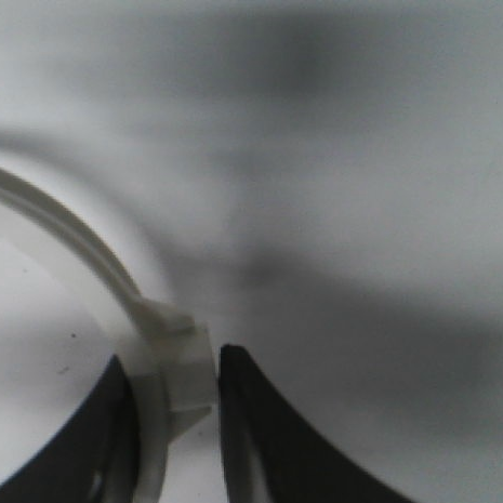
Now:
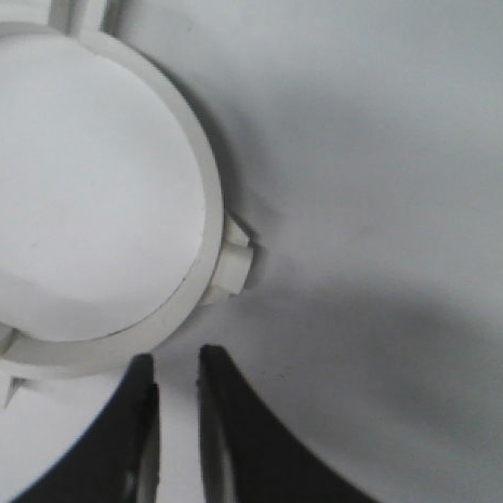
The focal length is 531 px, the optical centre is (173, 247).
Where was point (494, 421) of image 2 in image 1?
[497, 374]
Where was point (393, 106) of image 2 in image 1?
[185, 48]
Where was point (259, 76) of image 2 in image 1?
[1, 84]
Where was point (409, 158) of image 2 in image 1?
[237, 104]
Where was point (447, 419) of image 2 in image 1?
[436, 395]
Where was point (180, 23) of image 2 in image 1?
out of view
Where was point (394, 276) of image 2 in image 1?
[289, 254]
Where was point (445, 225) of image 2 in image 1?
[322, 167]
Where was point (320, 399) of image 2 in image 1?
hidden
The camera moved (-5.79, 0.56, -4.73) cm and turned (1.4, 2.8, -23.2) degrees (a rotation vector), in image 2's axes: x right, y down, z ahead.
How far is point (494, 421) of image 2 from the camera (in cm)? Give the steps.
Same point in image 1: (497, 374)
Lens distortion: small
Without the rotation = (497, 374) rotated by (-1.4, -2.8, 23.2) degrees = (389, 495)
Shift in x = 389 - 494 = -105 px
Pixels from centre = 389 - 173 = 216 px
Depth = (focal length * move right - pixels from centre * move ahead) / shift = (531 * (-5.79) - 216 * (-4.73)) / (-105) = (-3074.49 - (-1021.68)) / (-105) = -2052.81 / (-105) = 19.6 cm
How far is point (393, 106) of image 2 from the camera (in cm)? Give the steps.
Same point in image 1: (185, 48)
Lens distortion: small
Without the rotation = (185, 48) rotated by (-1.4, -2.8, 23.2) degrees = (234, 78)
Shift in x = 234 - 393 = -159 px
Pixels from centre = 234 - 173 = 61 px
Depth = (focal length * move right - pixels from centre * move ahead) / shift = (531 * (-5.79) - 61 * (-4.73)) / (-159) = (-3074.49 - (-288.53)) / (-159) = -2785.96 / (-159) = 17.5 cm
